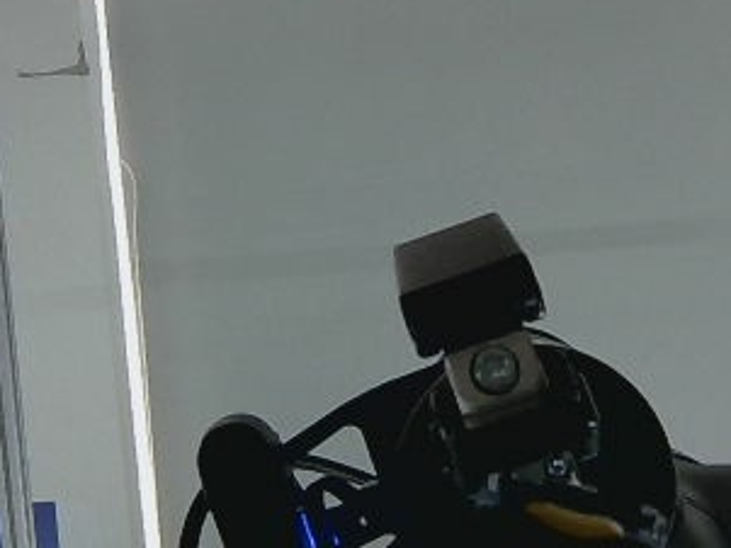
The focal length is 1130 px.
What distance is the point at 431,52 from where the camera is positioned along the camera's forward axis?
241.8 centimetres

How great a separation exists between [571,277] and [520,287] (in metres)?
2.23

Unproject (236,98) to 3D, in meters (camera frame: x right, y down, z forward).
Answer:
(-0.278, -0.382, 2.454)

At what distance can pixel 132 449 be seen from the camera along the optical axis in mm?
2508

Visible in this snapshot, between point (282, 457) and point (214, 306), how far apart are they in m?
2.18

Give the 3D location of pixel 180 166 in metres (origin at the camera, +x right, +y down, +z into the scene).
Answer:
(-0.400, -0.236, 2.474)

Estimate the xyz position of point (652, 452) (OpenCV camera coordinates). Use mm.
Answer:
(77, 48, 302)

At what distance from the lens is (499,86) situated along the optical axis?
2.42 m

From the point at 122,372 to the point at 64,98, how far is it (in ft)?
2.00

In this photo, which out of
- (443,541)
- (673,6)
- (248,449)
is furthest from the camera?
(673,6)

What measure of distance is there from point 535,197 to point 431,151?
0.25 meters

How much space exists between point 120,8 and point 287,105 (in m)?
0.42

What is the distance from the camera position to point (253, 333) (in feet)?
8.17

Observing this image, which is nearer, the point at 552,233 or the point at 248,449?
the point at 248,449

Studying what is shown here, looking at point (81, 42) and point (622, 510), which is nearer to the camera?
point (622, 510)

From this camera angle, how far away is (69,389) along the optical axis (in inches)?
99.21

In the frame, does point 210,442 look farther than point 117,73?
No

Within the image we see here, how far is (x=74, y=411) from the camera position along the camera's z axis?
2.52m

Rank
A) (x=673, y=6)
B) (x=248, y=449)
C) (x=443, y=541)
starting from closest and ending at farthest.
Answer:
(x=443, y=541)
(x=248, y=449)
(x=673, y=6)

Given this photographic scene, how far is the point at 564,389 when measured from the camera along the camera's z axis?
0.876ft

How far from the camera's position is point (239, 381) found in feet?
8.21

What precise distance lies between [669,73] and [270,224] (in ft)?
3.02

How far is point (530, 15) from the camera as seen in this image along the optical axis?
2.40 meters
